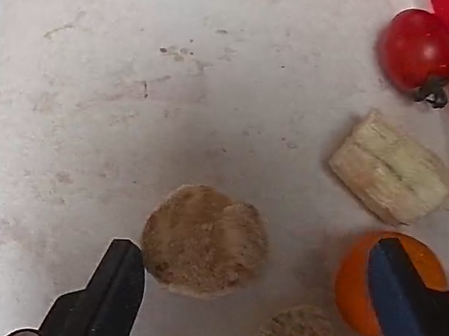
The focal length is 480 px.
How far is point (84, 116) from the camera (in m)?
0.16
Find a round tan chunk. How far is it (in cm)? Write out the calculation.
Pixel: (202, 244)
Edges: (147, 219), (258, 268)
Size in pixels = √((258 - 147)² + (268 - 219)²) = 121 px
Actual size ≈ 3.3 cm
Distance from the camera = focal length · actual size / size in pixels = 480 · 3.3 / 121 = 13.1 cm
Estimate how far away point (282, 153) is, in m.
0.17
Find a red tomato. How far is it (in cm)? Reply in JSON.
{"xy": [418, 59], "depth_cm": 16.4}
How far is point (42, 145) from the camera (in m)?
0.16
